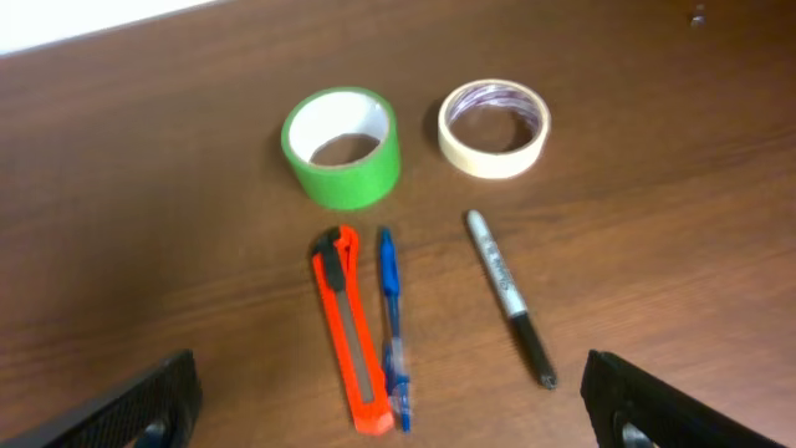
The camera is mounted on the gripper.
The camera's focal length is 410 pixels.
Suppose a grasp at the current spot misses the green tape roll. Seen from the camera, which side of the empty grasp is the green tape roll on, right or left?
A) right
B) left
B
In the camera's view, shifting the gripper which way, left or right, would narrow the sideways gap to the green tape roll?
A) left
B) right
A
